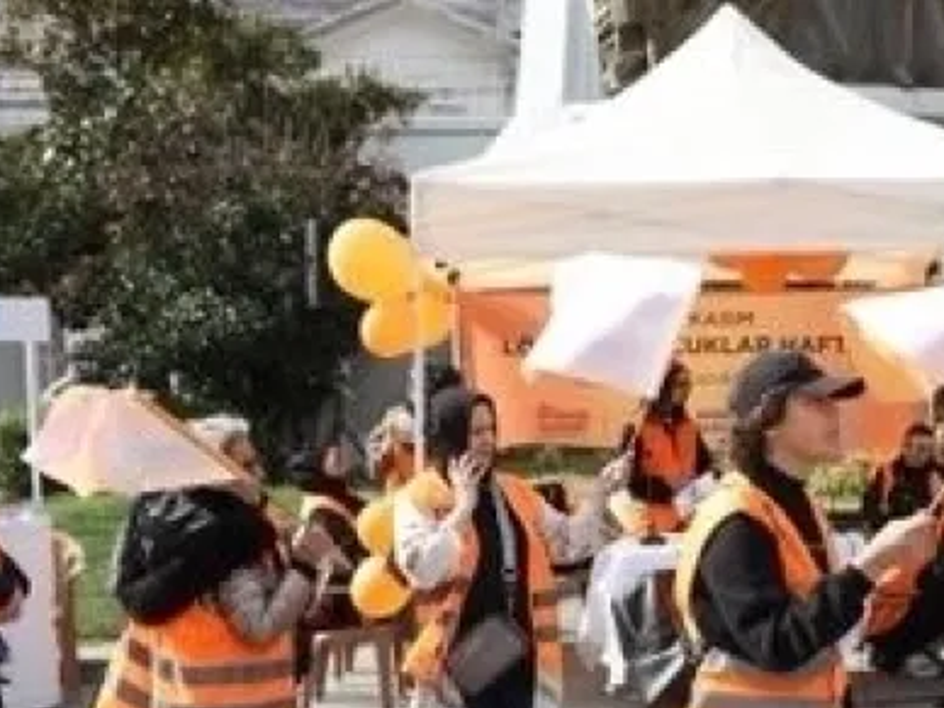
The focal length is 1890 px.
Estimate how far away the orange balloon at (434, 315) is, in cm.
873.4
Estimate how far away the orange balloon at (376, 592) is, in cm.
638.3
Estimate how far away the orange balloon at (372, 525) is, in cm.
652.0
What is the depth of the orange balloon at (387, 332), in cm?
867.2
